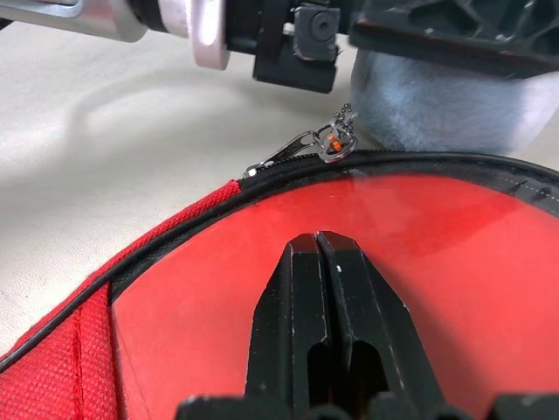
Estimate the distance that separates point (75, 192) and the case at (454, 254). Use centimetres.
around 15.2 cm
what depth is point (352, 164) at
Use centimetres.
around 12.5 cm
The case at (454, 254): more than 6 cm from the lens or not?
yes
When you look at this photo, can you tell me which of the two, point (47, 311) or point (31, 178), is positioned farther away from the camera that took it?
point (31, 178)
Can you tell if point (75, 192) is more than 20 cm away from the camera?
no
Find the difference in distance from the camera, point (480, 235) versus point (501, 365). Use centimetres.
around 2.2 cm
